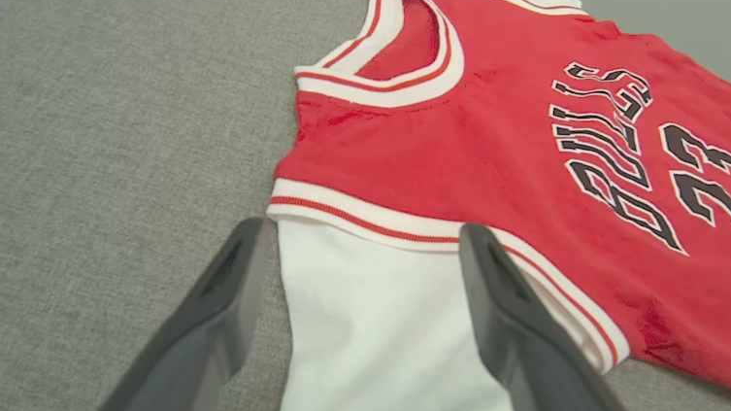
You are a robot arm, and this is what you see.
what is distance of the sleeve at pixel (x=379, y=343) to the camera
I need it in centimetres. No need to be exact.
about 15 cm

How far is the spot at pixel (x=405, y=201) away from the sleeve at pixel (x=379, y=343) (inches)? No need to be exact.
about 3 in

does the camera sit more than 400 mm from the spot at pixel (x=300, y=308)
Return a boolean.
false

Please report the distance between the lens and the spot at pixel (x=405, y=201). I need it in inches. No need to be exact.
about 8 in

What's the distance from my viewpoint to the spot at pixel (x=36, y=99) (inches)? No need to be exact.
about 7 in

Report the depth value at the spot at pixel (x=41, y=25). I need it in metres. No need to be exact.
about 0.21 m

